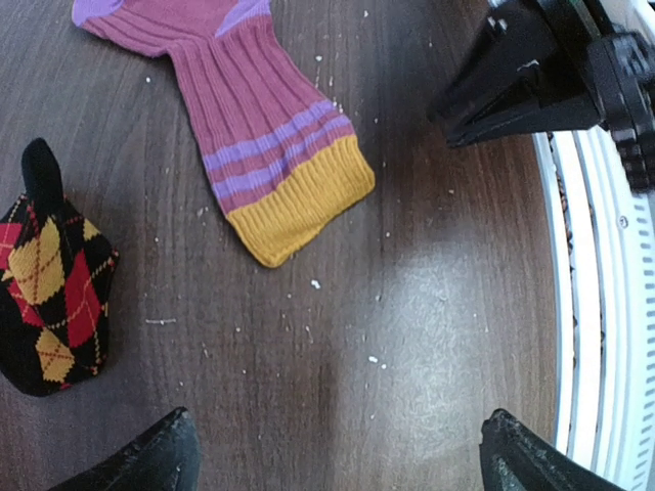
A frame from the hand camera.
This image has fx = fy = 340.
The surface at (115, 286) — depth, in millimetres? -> 170 millimetres.
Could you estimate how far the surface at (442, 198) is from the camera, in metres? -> 0.197 metres.
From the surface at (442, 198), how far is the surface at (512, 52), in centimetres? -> 9.7 centimetres.
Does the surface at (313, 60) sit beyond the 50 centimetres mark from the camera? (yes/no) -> No.
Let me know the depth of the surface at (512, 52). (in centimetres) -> 11.6 centimetres.
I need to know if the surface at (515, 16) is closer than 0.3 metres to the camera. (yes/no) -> Yes.
